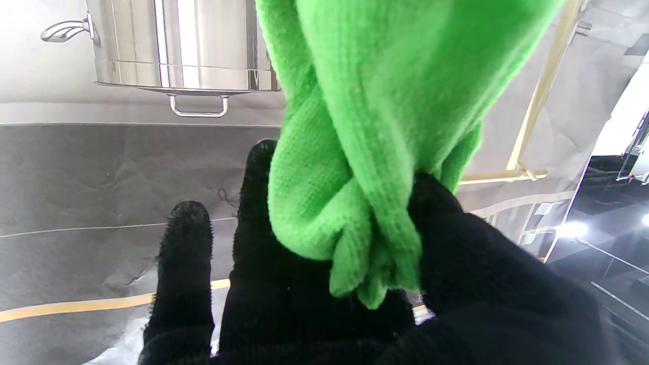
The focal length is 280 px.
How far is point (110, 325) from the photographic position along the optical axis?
19.93 inches

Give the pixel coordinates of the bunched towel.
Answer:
(365, 131)

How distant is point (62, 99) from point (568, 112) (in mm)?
1313

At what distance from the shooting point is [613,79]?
2.937 ft

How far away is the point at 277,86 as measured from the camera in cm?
48.7

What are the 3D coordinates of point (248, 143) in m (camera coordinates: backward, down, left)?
(-0.500, -0.078, 0.124)

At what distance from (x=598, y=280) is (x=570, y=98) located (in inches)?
128.42

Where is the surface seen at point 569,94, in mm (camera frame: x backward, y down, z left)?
(-867, -294, -803)

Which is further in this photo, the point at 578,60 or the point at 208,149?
the point at 578,60

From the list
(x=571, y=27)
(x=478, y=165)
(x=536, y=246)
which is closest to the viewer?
(x=571, y=27)

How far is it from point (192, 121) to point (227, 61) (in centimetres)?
11.6

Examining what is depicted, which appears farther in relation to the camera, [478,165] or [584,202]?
[584,202]

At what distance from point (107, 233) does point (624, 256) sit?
15.470 ft

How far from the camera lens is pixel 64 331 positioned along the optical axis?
0.482 meters

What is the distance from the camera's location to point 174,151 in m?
0.467

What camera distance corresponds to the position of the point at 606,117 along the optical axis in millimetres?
966

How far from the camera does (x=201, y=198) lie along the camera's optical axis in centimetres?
50.3

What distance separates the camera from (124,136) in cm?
43.9
